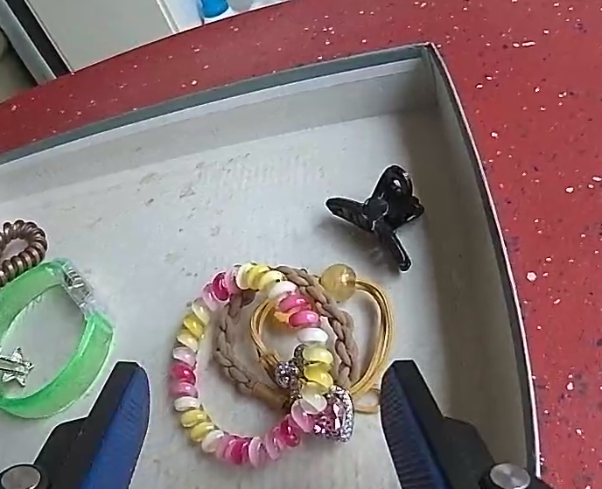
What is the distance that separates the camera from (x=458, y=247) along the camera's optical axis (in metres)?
0.20

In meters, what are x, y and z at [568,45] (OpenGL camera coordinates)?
(0.147, 0.107, -0.253)

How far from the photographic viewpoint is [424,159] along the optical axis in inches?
9.00

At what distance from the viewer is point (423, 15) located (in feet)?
1.00

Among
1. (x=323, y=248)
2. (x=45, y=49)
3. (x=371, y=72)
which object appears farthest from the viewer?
(x=45, y=49)

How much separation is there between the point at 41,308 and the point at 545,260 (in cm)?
22.4

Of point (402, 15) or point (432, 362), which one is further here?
point (402, 15)

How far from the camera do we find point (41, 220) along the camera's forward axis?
0.919ft

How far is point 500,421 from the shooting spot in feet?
0.48

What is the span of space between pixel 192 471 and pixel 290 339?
0.06m

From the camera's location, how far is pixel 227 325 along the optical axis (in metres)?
0.20

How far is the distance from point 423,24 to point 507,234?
0.527ft

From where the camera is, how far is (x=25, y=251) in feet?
0.81

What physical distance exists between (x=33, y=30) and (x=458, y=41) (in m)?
0.99

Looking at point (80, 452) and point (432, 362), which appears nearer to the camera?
point (80, 452)

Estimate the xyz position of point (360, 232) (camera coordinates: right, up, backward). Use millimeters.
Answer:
(24, 5, -215)

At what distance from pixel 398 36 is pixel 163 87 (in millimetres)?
156

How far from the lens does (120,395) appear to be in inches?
4.03

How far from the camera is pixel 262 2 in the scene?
1.13 metres

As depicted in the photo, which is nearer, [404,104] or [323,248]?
[323,248]

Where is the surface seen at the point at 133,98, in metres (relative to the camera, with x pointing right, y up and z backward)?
(-0.113, 0.099, -0.343)

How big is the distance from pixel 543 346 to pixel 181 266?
0.492 ft

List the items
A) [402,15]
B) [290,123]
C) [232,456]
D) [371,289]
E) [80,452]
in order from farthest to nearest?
[402,15] > [290,123] > [371,289] > [232,456] > [80,452]
